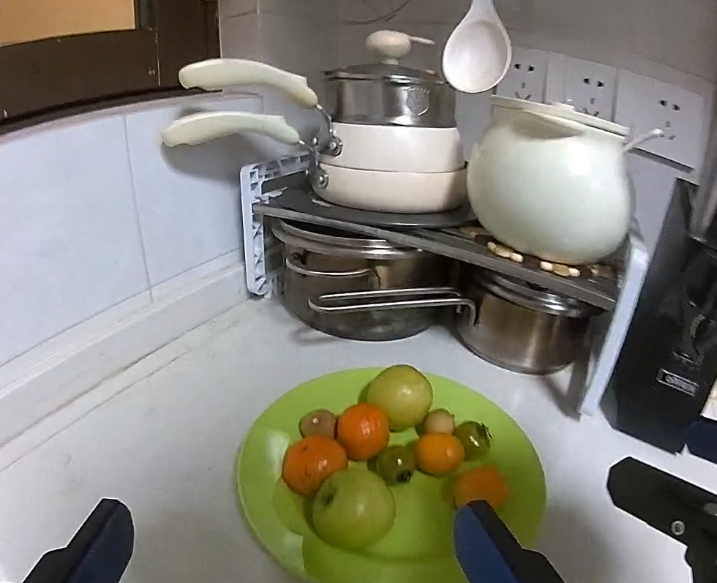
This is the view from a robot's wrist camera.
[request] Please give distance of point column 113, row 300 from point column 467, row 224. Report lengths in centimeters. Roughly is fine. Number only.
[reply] 35
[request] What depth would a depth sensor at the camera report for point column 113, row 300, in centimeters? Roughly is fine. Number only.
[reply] 39
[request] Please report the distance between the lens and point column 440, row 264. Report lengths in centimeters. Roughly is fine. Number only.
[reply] 46
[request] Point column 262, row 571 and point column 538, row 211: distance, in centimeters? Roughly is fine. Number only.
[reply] 32
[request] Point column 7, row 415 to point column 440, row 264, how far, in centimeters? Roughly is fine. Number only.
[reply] 44
